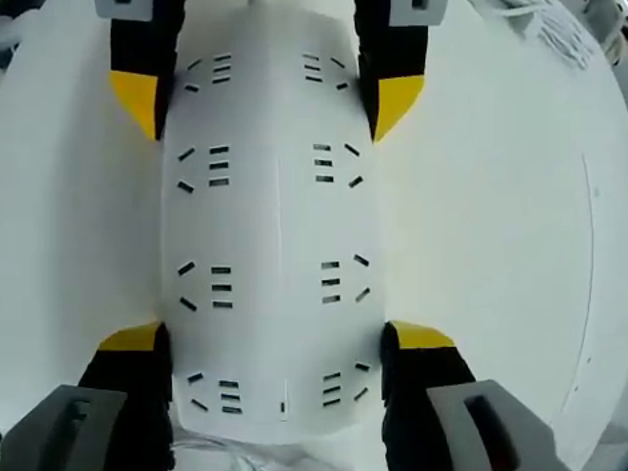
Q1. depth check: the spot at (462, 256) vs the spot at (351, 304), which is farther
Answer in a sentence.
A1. As for the spot at (462, 256) and the spot at (351, 304), the farther away is the spot at (462, 256).

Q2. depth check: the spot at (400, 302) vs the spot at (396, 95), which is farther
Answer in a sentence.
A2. As for the spot at (400, 302) and the spot at (396, 95), the farther away is the spot at (400, 302).

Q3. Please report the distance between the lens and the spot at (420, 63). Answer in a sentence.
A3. The image puts the spot at (420, 63) at a depth of 90 mm.

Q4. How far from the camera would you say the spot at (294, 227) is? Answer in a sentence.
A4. The distance between the lens and the spot at (294, 227) is 102 mm.

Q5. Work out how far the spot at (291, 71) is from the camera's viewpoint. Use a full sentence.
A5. The distance from the camera to the spot at (291, 71) comes out to 106 mm.

